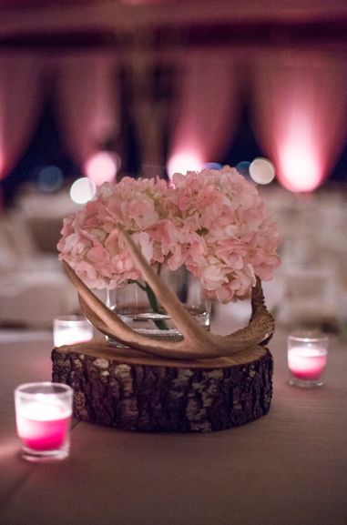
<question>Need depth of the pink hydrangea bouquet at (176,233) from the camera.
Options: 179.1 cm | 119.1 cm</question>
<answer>119.1 cm</answer>
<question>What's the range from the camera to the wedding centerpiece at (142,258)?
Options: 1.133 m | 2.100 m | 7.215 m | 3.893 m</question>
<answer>1.133 m</answer>
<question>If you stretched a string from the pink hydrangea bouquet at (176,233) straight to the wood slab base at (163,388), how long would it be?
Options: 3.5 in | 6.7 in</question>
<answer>6.7 in</answer>
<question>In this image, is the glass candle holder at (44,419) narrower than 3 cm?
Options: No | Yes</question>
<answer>No</answer>
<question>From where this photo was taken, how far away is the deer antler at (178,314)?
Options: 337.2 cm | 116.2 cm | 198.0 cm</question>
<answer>116.2 cm</answer>
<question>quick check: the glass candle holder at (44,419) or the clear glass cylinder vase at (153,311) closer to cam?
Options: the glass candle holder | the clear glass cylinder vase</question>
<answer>the glass candle holder</answer>
